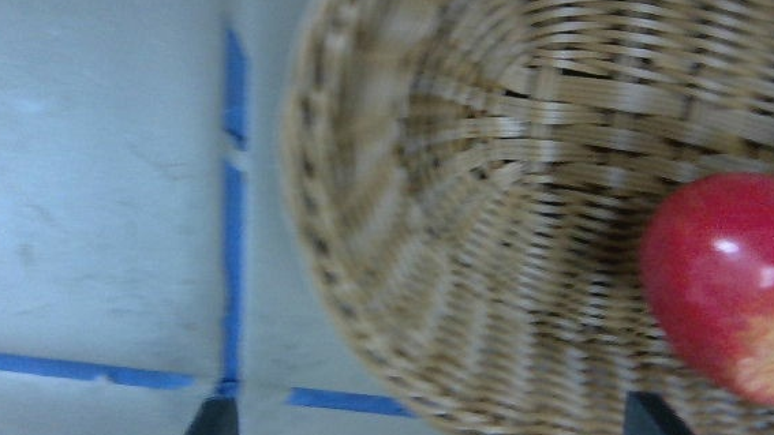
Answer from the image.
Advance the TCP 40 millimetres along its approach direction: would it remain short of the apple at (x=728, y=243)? Yes.
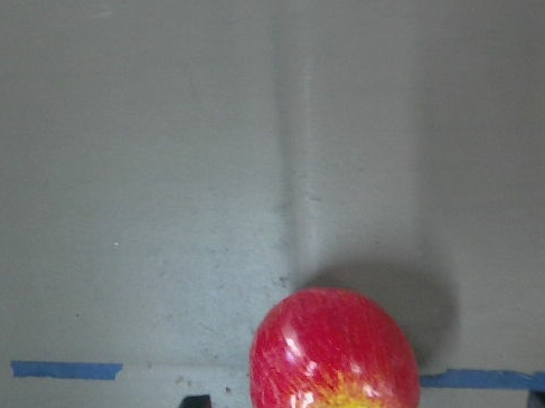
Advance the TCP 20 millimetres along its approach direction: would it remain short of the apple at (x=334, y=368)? Yes.
